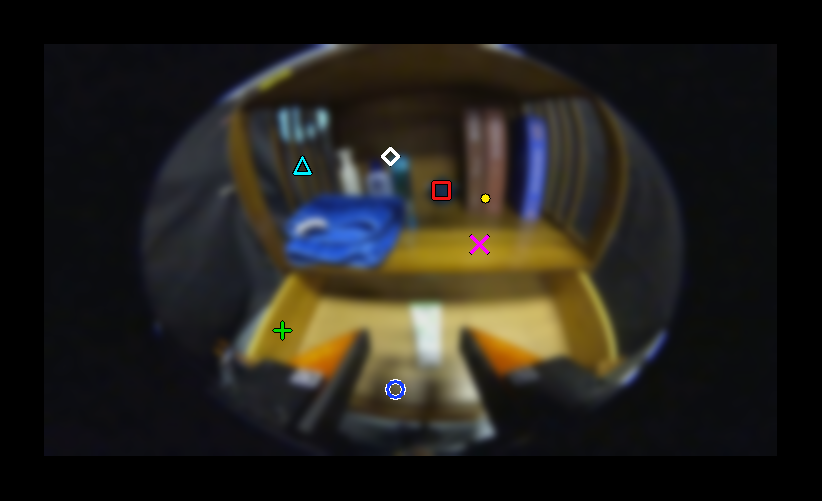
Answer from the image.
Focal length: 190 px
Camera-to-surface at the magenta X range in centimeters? 27.8 cm.
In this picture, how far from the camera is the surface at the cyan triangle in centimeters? 28.7 cm.
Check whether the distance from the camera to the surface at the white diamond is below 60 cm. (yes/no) Yes.
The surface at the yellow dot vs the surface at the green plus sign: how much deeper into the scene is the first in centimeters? 12.7 cm.
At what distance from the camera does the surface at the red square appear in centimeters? 37.9 cm.
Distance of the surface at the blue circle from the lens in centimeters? 20.5 cm.
